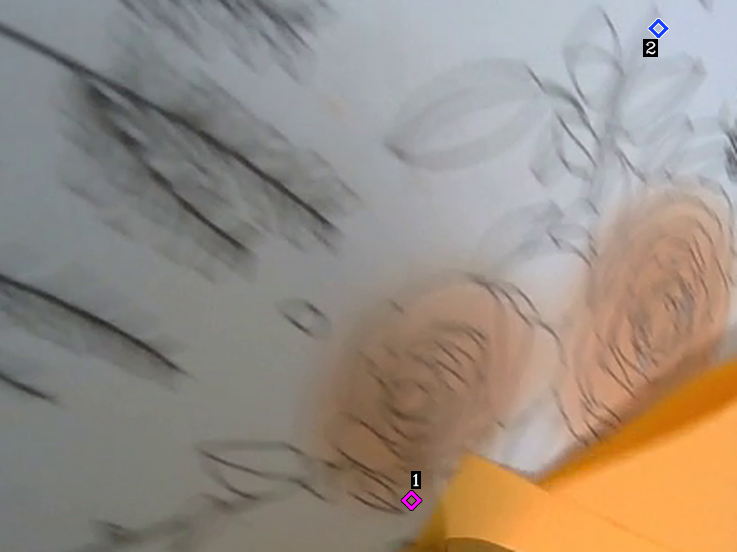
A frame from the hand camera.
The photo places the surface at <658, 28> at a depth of nine centimetres.
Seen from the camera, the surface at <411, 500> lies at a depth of nine centimetres.
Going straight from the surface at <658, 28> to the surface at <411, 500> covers seven centimetres.
